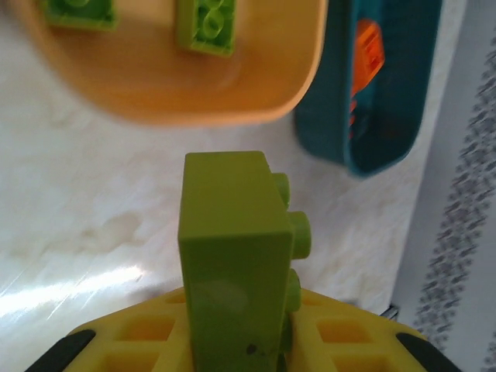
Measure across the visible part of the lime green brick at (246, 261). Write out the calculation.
Real span ≈ 2.0 cm
Endpoints: (181, 261), (290, 261)
Span in pixels = 290 - 181 = 109 px
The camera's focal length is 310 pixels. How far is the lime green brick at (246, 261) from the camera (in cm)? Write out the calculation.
Distance = focal length × real span / span in pixels = 310 × 2.0 / 109 = 5.7 cm
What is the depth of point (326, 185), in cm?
36.5
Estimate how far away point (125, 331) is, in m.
0.066
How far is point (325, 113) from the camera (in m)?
0.253
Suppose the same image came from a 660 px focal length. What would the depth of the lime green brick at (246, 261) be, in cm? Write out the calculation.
Distance = focal length × real span / span in pixels = 660 × 2.0 / 109 = 12.1 cm
